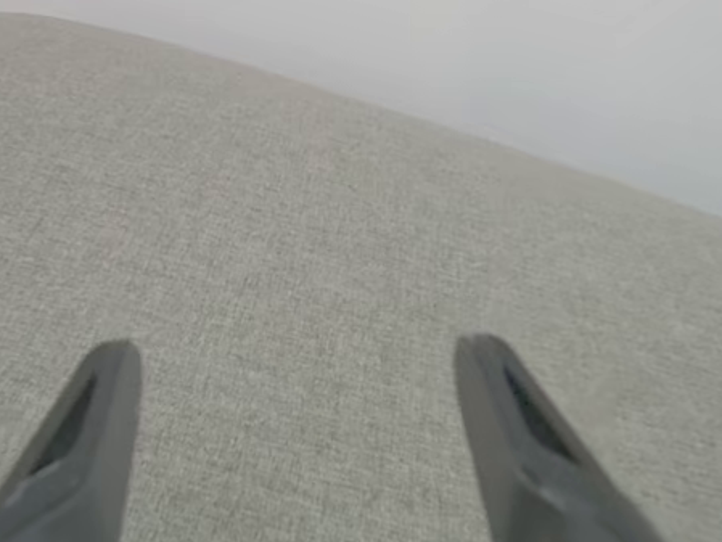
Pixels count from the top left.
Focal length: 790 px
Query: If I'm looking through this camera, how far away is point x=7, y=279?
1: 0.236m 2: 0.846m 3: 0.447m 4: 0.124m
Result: 1
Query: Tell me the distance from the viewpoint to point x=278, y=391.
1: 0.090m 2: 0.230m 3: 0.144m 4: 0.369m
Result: 2
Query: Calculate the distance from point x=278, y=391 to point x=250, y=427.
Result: 0.015m
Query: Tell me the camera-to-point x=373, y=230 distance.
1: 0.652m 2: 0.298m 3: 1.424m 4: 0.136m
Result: 2
